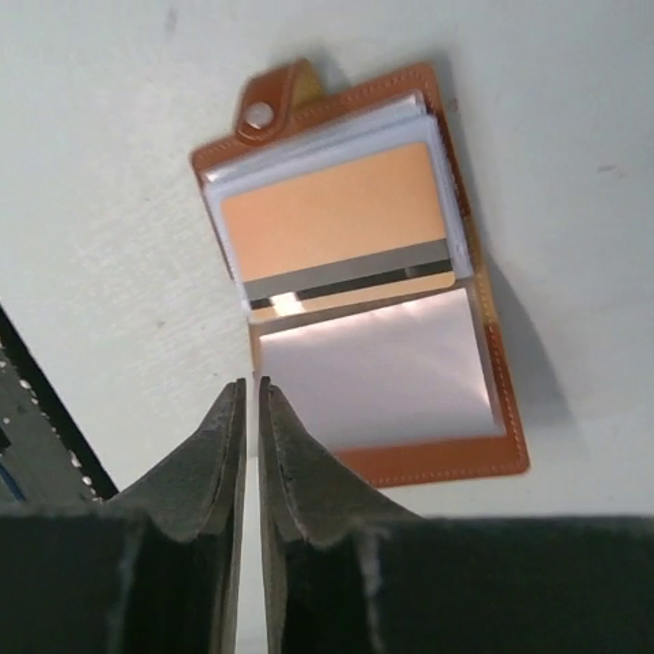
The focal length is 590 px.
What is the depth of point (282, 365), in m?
0.260
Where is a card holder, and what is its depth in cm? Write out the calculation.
Position in the image: (330, 177)
Edges: (298, 62), (410, 483)
Apparent size = √((410 − 298)² + (483 − 62)²) = 436 px
Actual size ≈ 16.7 cm
Distance = focal length × actual size / apparent size = 590 × 16.7 / 436 = 22.6 cm
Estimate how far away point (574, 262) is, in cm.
21.5
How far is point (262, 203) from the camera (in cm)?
23.8
